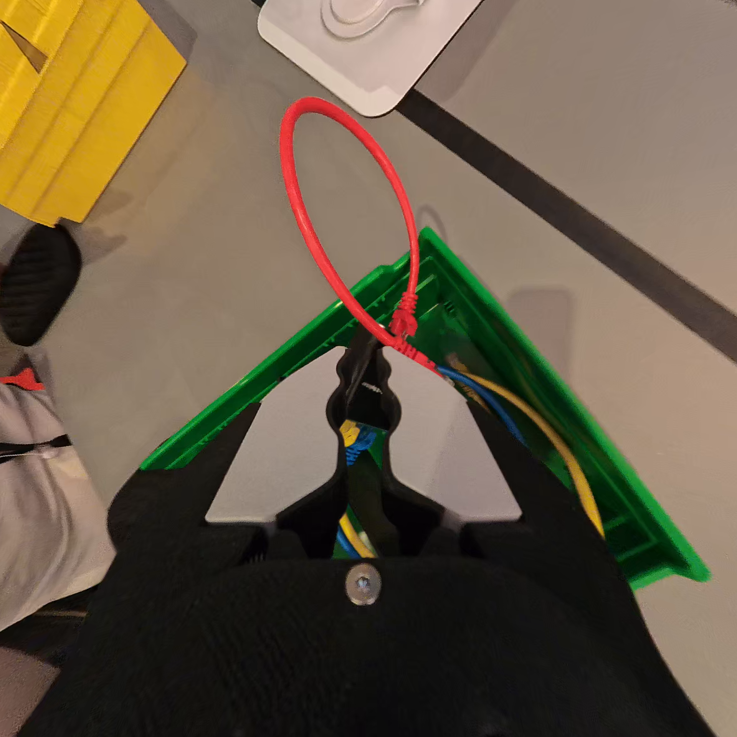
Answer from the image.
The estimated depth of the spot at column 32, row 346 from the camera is 48 centimetres.
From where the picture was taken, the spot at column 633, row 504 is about 15 centimetres away.
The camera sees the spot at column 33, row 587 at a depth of 43 centimetres.
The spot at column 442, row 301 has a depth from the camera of 26 centimetres.
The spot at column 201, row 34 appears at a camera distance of 39 centimetres.
